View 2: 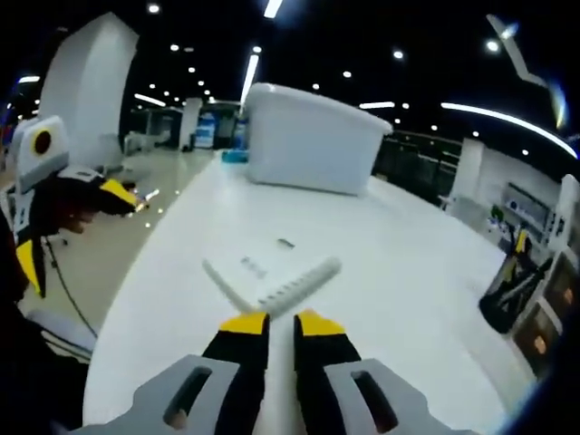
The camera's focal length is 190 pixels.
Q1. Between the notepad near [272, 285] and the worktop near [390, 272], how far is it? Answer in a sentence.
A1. In the real scene, the worktop near [390, 272] and the notepad near [272, 285] are separated by 15.4 cm, point to point.

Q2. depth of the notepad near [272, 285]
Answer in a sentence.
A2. In this image, the depth of the notepad near [272, 285] is roughly 14.4 cm.

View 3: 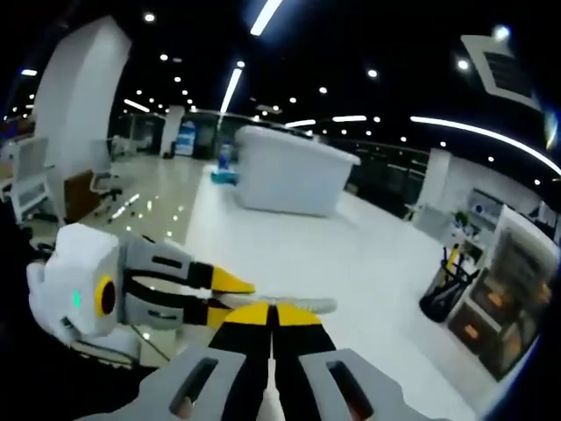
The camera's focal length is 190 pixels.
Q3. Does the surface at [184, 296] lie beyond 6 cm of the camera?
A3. Yes.

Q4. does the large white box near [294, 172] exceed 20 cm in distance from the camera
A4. Yes.

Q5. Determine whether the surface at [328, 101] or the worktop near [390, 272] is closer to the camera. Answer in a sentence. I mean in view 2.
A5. The surface at [328, 101] and the worktop near [390, 272] differ in depth, and the closer of them is the worktop near [390, 272].

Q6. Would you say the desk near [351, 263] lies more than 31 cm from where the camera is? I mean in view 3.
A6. Yes.

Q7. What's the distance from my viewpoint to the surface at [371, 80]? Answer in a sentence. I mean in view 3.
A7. Measured from the camera, the surface at [371, 80] is 243.9 cm away.

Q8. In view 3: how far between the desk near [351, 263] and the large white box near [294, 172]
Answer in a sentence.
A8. A straight line from the desk near [351, 263] to the large white box near [294, 172] would be 30.7 cm long.

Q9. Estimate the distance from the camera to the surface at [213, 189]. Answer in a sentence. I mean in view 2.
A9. Relative to the camera, the surface at [213, 189] sits at a depth of 38.0 cm.

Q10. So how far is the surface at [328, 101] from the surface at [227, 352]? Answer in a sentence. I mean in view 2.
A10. The vector from the surface at [328, 101] to the surface at [227, 352] has a length of 47.8 cm.

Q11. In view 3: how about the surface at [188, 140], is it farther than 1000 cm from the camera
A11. No.

